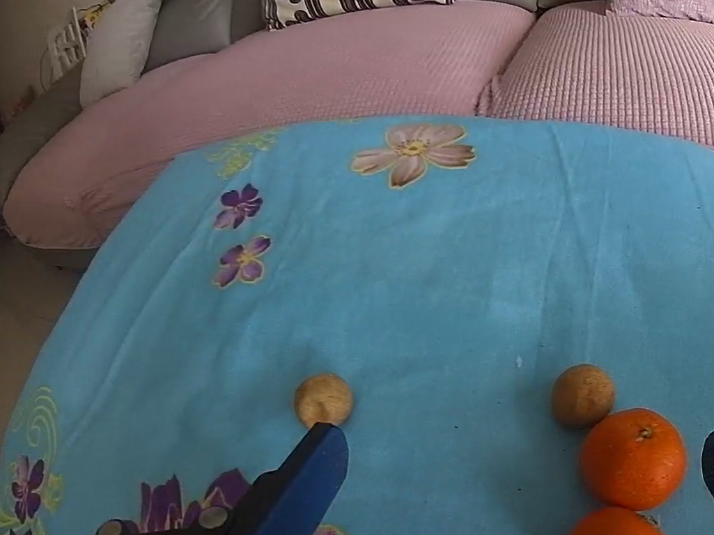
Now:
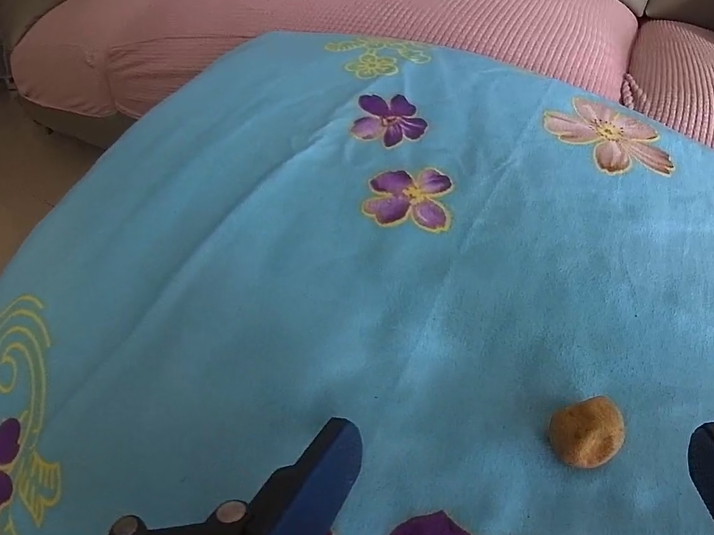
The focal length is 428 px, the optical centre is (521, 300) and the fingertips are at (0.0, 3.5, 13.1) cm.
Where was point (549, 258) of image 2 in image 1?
[325, 277]
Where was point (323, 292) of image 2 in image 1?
[187, 343]
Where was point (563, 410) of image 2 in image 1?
[297, 387]
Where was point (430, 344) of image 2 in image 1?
[242, 360]
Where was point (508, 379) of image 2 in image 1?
[284, 374]
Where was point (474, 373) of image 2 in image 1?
[264, 374]
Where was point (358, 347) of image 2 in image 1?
[202, 373]
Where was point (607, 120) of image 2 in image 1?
[415, 138]
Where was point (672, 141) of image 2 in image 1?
[480, 132]
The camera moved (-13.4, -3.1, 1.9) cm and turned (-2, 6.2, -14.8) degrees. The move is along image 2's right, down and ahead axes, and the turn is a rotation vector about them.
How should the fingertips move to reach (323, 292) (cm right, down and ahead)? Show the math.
Match in image 1: (187, 343)
Lens distortion: too large to triangulate
Depth by eye ≈ 14.7 cm
Right of the camera ≈ -7.4 cm
Down from the camera ≈ -0.3 cm
From the fingertips = (right, down, depth) − fingertips = (-7.4, -0.3, 14.7) − (0.0, 3.5, 13.1) = (-7.4, -3.8, 1.6) cm
Would the fingertips close on that exact spot? no
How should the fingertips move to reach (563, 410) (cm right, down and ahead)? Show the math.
Match in image 1: (297, 387)
Lens distortion: too large to triangulate
Depth by eye ≈ 13.5 cm
Right of the camera = (x − centre x) × depth / focal length = (563 − 521) × 13.5 / 428 = 1.3 cm
Down from the camera = (y − centre y) × depth / focal length = (410 − 300) × 13.5 / 428 = 3.5 cm
From the fingertips = (right, down, depth) − fingertips = (1.3, 3.5, 13.5) − (0.0, 3.5, 13.1) = (1.3, 0.0, 0.4) cm
Would the fingertips close on that exact spot? yes
